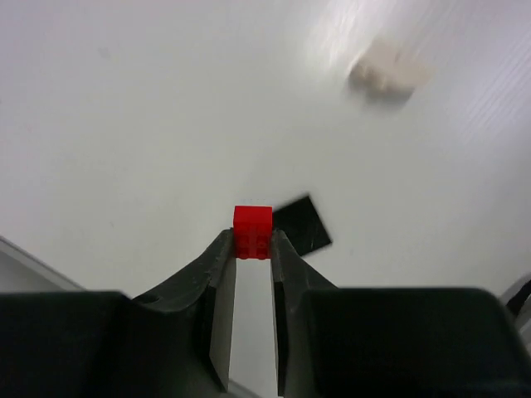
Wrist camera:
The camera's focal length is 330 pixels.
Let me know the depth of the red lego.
13.5 centimetres
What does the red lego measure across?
1.6 centimetres
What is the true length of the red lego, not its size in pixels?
2.3 centimetres
